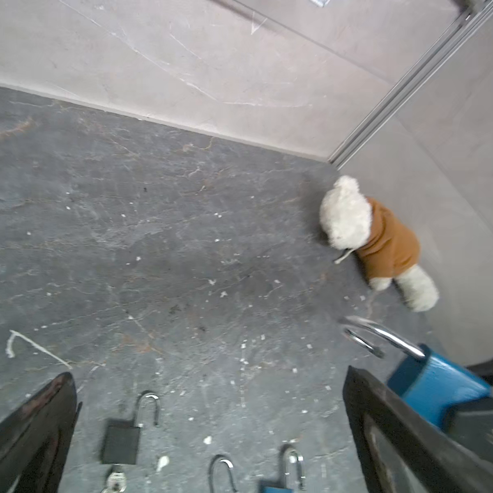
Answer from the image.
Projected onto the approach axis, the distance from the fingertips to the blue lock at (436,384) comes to 1 in.
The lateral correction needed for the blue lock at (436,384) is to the right.
